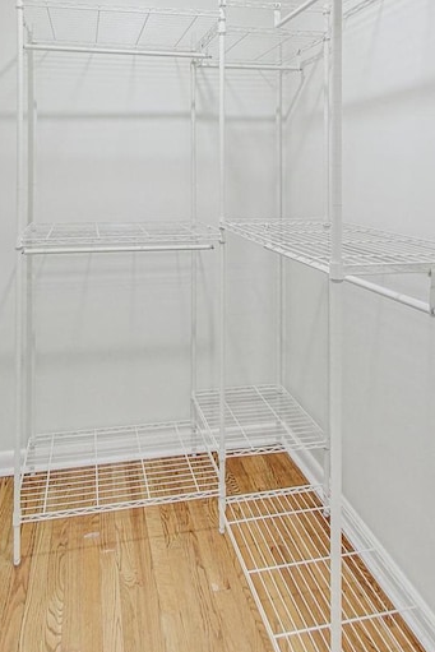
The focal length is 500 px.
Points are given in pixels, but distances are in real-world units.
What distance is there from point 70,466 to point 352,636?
3.94 feet

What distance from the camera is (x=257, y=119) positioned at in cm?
212

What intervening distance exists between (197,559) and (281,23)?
1.72m

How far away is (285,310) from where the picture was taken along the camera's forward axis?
2.33 meters

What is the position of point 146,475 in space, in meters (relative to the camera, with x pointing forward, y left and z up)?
(2.21, 0.31, -0.58)

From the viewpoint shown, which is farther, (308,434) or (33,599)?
(308,434)

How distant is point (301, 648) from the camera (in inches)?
60.9

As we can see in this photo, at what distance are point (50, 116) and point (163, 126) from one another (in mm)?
481

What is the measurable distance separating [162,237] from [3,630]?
1332 mm

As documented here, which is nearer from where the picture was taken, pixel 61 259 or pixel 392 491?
pixel 392 491

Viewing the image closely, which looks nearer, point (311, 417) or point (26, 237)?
point (26, 237)

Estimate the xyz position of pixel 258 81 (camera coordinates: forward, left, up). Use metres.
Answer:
(2.08, -0.19, 1.11)

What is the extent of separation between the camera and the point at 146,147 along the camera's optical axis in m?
2.01

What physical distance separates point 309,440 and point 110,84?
1698 mm

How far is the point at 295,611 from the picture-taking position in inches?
65.4

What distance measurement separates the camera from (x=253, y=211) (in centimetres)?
222

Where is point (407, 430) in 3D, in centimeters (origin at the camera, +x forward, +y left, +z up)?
(155, -53, -27)

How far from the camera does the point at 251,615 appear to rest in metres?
1.64

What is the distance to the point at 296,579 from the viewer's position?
1.77 m

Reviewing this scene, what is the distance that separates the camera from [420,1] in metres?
1.23

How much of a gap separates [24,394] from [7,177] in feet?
2.97
